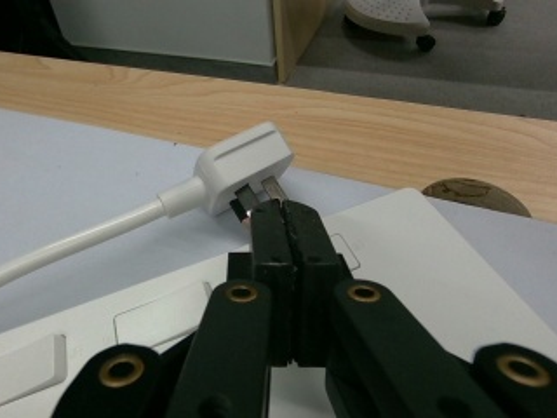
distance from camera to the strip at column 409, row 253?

12 centimetres

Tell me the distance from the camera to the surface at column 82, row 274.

15 centimetres

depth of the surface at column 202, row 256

15 centimetres

